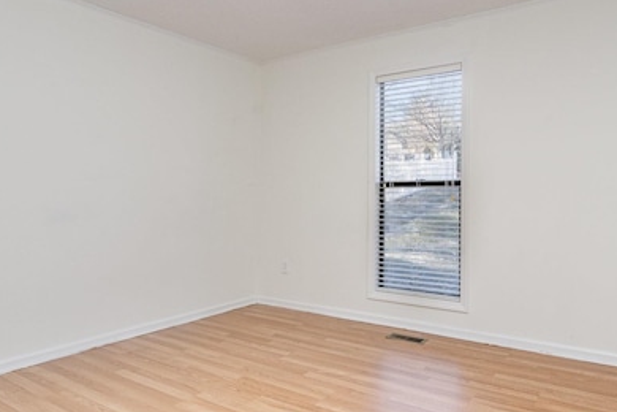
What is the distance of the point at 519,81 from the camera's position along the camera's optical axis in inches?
129

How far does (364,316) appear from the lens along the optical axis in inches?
162

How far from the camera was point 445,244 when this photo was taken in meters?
3.71

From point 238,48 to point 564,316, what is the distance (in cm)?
350

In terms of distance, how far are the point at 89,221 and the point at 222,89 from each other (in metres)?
1.75

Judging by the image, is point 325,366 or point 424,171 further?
point 424,171

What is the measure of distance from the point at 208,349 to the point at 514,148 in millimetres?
2661

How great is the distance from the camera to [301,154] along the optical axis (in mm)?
4548

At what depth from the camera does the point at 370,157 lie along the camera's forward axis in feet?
13.3

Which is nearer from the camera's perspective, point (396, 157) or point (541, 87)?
point (541, 87)

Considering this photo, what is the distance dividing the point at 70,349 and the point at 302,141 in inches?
102

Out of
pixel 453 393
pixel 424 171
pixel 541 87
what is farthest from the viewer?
pixel 424 171

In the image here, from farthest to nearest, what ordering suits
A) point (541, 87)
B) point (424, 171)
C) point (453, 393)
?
1. point (424, 171)
2. point (541, 87)
3. point (453, 393)

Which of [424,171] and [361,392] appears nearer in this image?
[361,392]

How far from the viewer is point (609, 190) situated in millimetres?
2958

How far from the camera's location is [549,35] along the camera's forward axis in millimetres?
3146

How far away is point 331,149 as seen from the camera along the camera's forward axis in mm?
4326

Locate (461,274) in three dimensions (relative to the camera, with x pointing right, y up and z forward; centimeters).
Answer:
(119, -53, 357)

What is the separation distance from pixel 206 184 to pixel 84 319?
1502 mm

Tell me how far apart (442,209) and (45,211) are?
9.54ft

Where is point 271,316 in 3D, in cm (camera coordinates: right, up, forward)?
(-33, -100, 432)

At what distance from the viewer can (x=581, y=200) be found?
10.1 feet

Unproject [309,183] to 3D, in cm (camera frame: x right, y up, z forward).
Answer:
(2, 23, 450)
